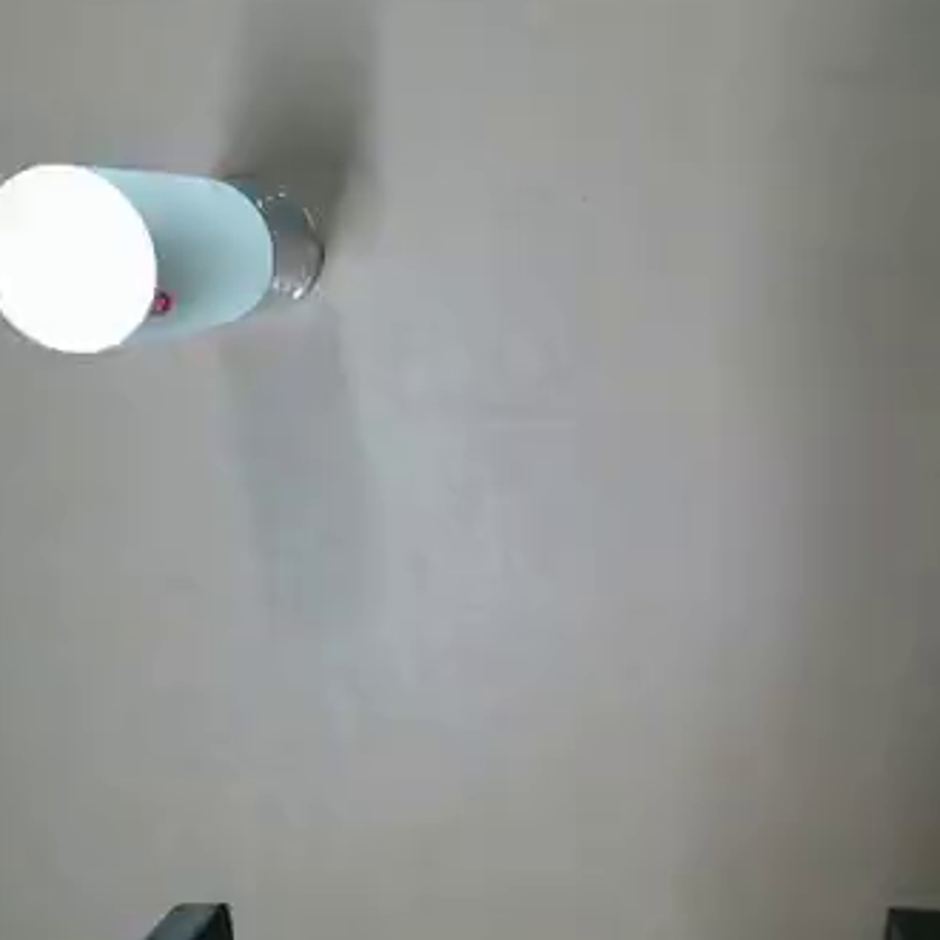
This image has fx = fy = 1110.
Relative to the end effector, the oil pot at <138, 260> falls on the left.
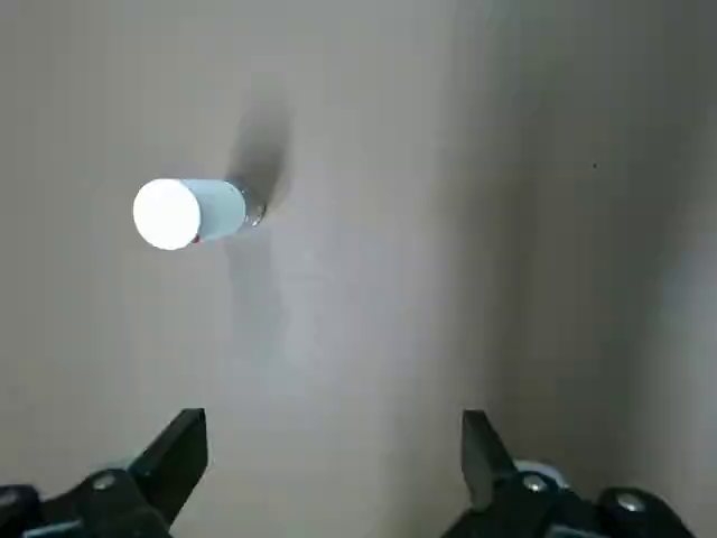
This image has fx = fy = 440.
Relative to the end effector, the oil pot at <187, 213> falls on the left.
